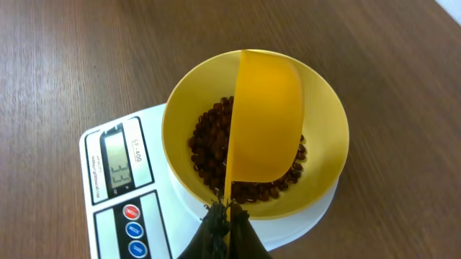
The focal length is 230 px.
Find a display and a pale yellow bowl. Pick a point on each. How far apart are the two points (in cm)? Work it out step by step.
Display: pixel (119, 167), depth: about 20.5 cm
Pale yellow bowl: pixel (207, 83), depth: about 18.1 cm
Offset across the image: about 10.6 cm
Depth offset = 20.5 - 18.1 = 2.4 cm
Total distance = sqrt(offset across the image^2 + depth offset^2) = sqrt(10.6^2 + 2.4^2) = 10.9 cm
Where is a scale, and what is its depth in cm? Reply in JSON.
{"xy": [145, 213], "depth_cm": 18.8}
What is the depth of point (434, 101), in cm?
26.4
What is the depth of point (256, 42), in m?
0.29
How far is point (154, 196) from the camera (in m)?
0.19
